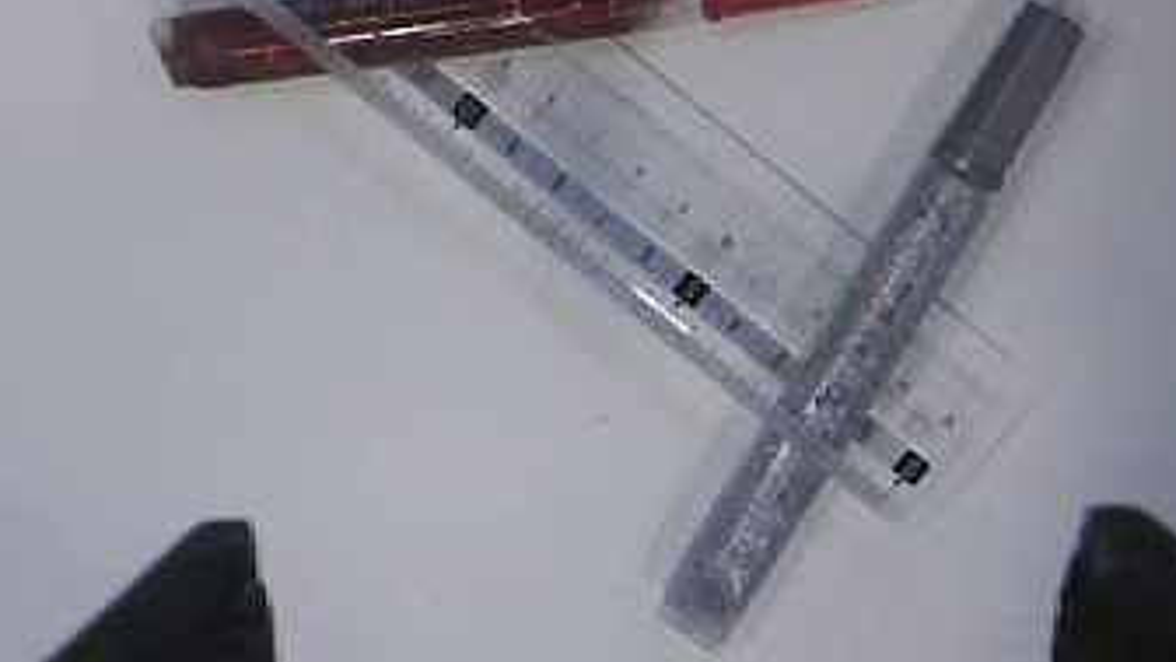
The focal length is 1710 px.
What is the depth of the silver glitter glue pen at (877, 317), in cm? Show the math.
Physical size ≈ 13.0 cm
Edge pixels: (686, 636), (1062, 12)
Size in the image = sqrt((1062 - 686)^2 + (636 - 12)^2) = 729 px
Depth = focal length * physical size / size in the image = 1710 * 13.0 / 729 = 30.5 cm
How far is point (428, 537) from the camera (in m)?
0.323
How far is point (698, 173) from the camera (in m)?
0.306
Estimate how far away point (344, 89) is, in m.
0.316
